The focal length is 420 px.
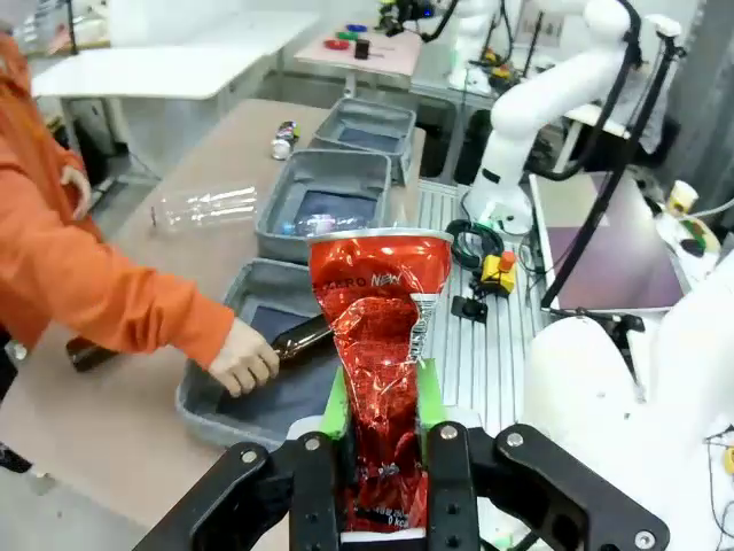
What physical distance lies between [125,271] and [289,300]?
0.995 feet

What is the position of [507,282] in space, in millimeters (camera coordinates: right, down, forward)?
(327, 3, 930)

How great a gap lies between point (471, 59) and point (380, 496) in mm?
2290

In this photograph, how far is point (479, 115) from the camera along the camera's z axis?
2.303 meters

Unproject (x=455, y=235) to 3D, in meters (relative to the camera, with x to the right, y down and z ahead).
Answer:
(0.234, -0.120, 1.074)

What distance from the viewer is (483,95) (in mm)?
2056

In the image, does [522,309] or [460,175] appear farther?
[460,175]

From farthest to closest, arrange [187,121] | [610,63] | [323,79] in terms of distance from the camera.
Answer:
[323,79]
[187,121]
[610,63]

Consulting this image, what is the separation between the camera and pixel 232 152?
1.005m

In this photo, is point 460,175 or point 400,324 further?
point 460,175

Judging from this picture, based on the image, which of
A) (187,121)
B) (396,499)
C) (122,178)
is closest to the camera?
(396,499)

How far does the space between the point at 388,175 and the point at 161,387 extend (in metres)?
0.564

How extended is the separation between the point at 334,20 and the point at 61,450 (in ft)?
12.016

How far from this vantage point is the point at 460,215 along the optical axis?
117.0 centimetres

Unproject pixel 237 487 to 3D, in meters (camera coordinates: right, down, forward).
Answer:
(-0.033, 0.053, 0.095)

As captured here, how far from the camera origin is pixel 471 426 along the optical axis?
118 millimetres

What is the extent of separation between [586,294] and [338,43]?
2.130m

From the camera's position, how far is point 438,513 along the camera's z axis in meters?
0.082

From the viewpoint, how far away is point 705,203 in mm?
2296

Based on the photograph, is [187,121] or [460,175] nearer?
[187,121]

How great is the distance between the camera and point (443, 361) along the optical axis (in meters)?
0.829

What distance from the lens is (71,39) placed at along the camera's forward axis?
1570 mm

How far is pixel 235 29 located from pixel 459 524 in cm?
292.9
